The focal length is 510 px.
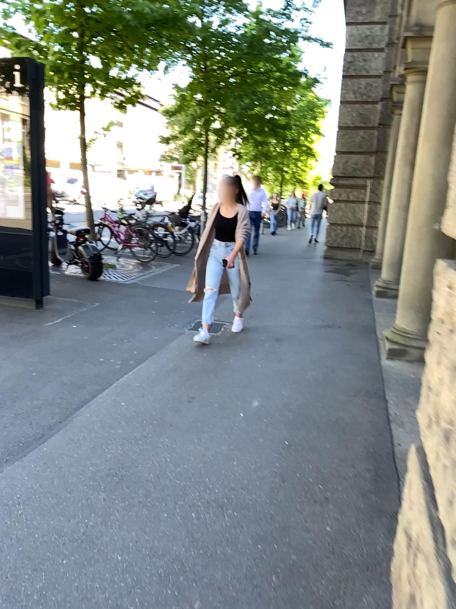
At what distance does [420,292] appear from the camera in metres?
4.69

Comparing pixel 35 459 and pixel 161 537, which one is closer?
pixel 161 537

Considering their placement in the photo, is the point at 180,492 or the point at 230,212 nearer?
the point at 180,492

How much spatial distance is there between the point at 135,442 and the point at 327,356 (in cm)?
222

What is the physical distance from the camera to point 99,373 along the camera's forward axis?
3.84 meters

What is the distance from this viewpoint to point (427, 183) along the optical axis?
4.30 m

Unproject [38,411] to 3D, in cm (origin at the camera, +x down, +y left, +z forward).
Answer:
(67, 118, 314)

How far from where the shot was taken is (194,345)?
481cm

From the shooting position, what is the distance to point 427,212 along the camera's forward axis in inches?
169

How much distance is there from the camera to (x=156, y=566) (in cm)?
191

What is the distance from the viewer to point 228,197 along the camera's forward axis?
476 cm

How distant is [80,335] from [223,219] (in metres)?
1.72

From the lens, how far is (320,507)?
233 cm

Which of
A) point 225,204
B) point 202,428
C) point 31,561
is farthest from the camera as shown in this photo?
point 225,204

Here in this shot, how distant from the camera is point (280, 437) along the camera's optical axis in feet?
9.78

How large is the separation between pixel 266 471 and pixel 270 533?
0.48 meters

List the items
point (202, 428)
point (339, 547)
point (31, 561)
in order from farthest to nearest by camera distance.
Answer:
point (202, 428), point (339, 547), point (31, 561)

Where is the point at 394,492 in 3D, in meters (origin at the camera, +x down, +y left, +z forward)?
(0.91, -0.80, 2.46)

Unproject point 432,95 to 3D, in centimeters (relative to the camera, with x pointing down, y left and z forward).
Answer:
(-172, -169, 423)

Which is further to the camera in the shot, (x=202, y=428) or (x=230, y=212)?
(x=230, y=212)

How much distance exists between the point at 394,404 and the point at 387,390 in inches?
10.4

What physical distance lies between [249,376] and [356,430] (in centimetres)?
113

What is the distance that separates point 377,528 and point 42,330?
11.9ft
